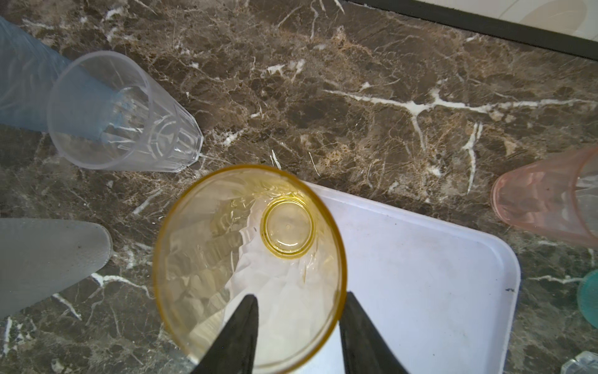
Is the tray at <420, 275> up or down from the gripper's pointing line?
The gripper should go down.
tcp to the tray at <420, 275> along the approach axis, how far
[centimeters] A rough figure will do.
Approximately 9 centimeters.
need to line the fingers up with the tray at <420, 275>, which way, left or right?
For the tray at <420, 275>, it's right.
